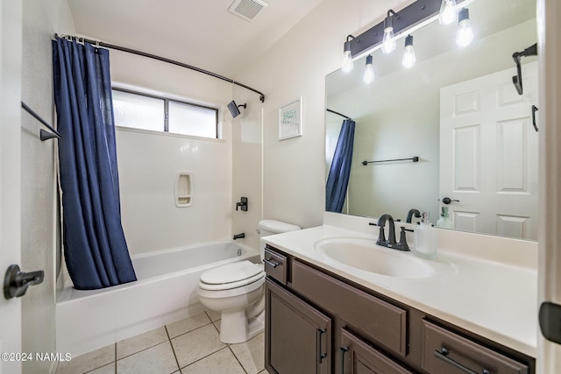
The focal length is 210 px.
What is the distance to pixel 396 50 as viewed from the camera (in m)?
1.18

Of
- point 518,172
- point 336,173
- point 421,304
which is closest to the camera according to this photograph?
point 421,304

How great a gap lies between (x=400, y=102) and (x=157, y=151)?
2.27 meters

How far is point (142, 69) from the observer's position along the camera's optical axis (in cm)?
217

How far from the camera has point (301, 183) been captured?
1.74 meters

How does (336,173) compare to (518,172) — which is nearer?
(518,172)

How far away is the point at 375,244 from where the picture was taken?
1.10m

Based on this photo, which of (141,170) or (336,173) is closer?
(336,173)

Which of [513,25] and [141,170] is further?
[141,170]

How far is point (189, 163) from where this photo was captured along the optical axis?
8.06ft

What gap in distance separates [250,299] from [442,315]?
1.27 m

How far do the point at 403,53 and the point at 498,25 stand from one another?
37 cm

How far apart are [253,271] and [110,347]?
1.13 m

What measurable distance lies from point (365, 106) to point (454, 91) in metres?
0.46

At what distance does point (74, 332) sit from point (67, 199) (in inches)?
35.1

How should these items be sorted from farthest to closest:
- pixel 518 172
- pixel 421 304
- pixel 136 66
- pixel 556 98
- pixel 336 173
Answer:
pixel 136 66 > pixel 336 173 > pixel 518 172 > pixel 421 304 > pixel 556 98

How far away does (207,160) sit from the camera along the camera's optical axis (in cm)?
258

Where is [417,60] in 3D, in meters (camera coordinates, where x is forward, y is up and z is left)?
(1.10, 0.66, -0.72)

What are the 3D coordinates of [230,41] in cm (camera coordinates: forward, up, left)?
(199, 138, 48)

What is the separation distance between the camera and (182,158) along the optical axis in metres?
2.41

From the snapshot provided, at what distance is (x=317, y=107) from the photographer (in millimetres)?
1579

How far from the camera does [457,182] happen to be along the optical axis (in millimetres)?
955

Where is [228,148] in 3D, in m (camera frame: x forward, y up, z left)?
(2.74, 0.51, 0.68)
